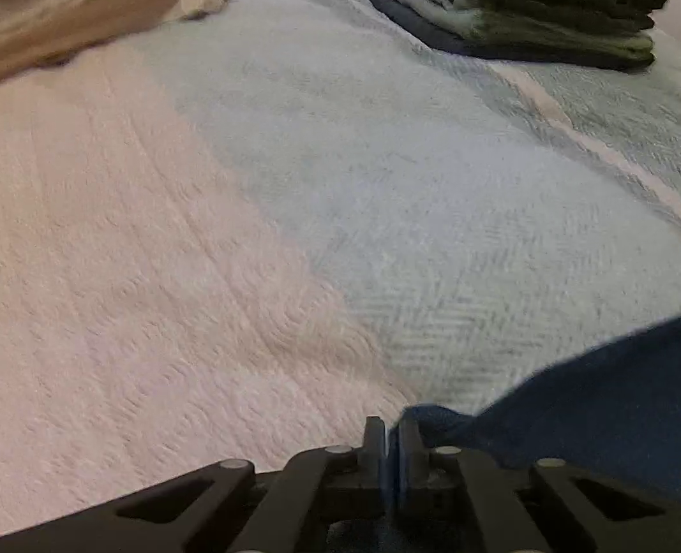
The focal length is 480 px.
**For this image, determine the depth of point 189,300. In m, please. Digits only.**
0.193

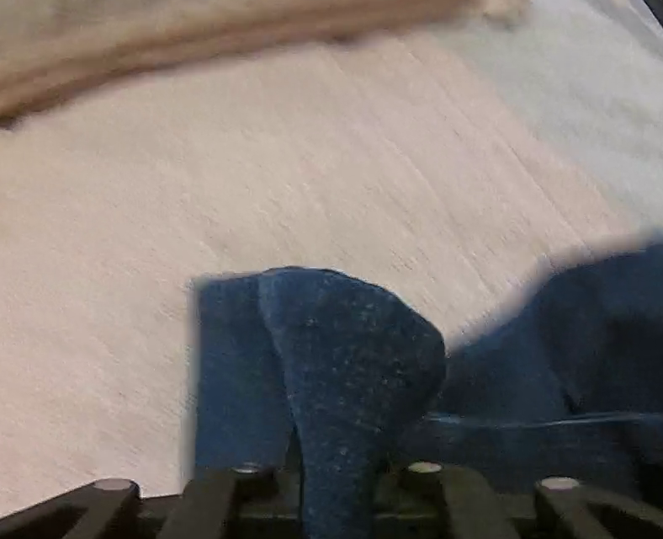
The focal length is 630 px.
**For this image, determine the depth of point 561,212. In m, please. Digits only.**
0.353

